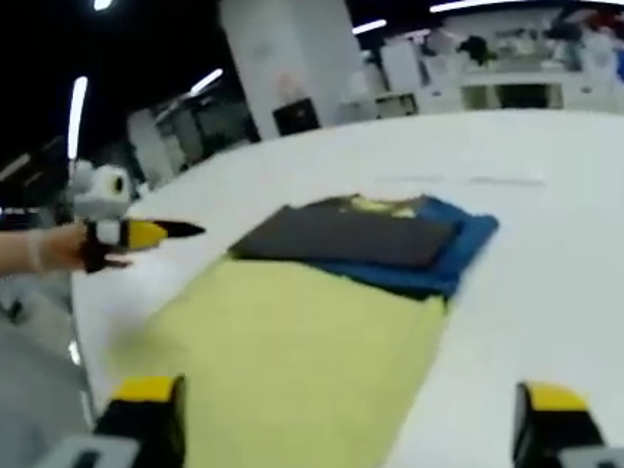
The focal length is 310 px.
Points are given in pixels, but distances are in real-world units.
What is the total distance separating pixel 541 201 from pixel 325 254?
0.292m

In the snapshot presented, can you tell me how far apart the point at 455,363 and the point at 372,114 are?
120.79 inches

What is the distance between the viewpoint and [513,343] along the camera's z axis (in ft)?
0.588

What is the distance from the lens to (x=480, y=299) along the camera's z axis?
0.756 feet

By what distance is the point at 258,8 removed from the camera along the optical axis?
2.481 m

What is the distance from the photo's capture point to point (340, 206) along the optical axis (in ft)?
1.593

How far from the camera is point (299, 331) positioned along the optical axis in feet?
0.902

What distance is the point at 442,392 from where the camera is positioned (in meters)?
0.172

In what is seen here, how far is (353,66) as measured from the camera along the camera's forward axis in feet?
10.050

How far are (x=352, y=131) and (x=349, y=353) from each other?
3.307 feet

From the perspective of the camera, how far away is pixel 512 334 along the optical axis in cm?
18.6

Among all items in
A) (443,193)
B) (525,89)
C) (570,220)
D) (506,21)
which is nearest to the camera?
(570,220)

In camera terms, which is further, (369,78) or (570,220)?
(369,78)

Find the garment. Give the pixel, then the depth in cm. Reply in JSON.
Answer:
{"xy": [302, 357], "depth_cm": 24.5}

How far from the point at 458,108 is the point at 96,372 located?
2.486m

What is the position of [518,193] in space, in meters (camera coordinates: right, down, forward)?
(0.285, -0.059, 0.354)

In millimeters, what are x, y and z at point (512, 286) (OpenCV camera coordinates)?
(176, 47, 227)

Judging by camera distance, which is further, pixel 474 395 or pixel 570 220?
pixel 570 220
